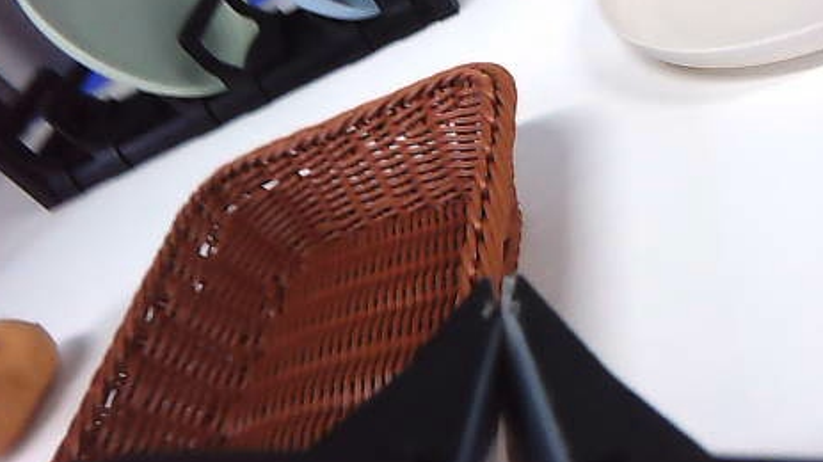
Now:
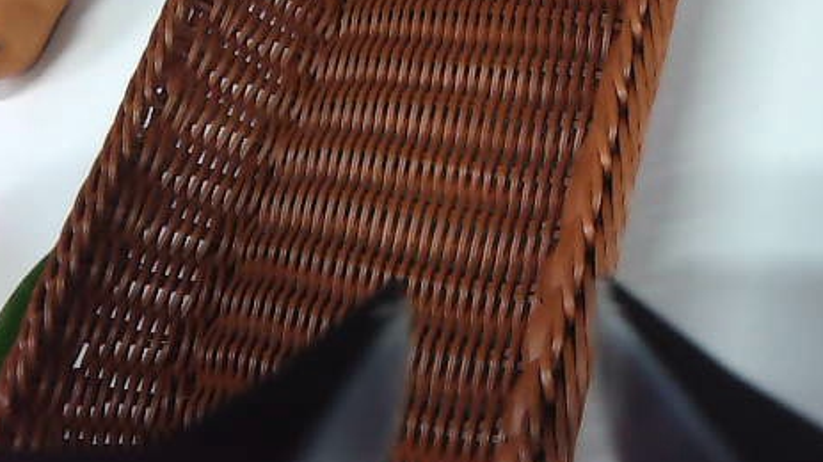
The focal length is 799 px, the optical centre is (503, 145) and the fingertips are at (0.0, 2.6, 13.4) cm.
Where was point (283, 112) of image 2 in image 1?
[233, 384]
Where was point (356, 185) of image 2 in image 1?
[299, 419]
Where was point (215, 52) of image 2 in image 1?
[171, 340]
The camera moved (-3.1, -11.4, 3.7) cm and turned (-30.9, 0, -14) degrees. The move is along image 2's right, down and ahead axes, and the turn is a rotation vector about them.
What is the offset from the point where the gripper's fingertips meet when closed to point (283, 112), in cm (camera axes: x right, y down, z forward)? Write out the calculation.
Match in image 1: (233, 384)
Lens distortion: small
With the camera's turn undone = (233, 384) rotated by (30.9, 0, 14) degrees = (234, -128)
Parallax in y = -128 - 112 = -240 px
Pixels from centre = -128 - 145 = -273 px
Depth = (focal length * move down - pixels from centre * move ahead) / parallax = (799 * (-11.4) - (-273) * 3.7) / (-240) = (-9108.6 - (-1010.1)) / (-240) = -8098.5 / (-240) = 33.7 cm
Right of the camera = (x - centre x) * depth / focal length = (283 - 503) * 33.7 / 799 = -9.3 cm
Down from the camera = (y - centre y) * depth / focal length = (112 - 145) * 33.7 / 799 = -1.4 cm
Offset = (right, down, depth) - fingertips = (-9.3, -1.4, 33.7) - (0.0, 2.6, 13.4) = (-9.3, -4.0, 20.3) cm
If I closed now, would that point be between the fingertips? no
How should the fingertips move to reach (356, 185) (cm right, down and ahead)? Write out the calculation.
Match in image 1: (299, 419)
Lens distortion: small
With the camera's turn undone = (299, 419) rotated by (30.9, 0, 14) degrees = (296, -77)
Parallax in y = -77 - 185 = -262 px
Pixels from centre = -77 - 145 = -222 px
Depth = (focal length * move down - pixels from centre * move ahead) / parallax = (799 * (-11.4) - (-222) * 3.7) / (-262) = (-9108.6 - (-821.4)) / (-262) = -8287.2 / (-262) = 31.6 cm
Right of the camera = (x - centre x) * depth / focal length = (356 - 503) * 31.6 / 799 = -5.8 cm
Down from the camera = (y - centre y) * depth / focal length = (185 - 145) * 31.6 / 799 = 1.6 cm
Offset = (right, down, depth) - fingertips = (-5.8, 1.6, 31.6) - (0.0, 2.6, 13.4) = (-5.8, -1.0, 18.2) cm
If I closed now, would that point be between the fingertips? no
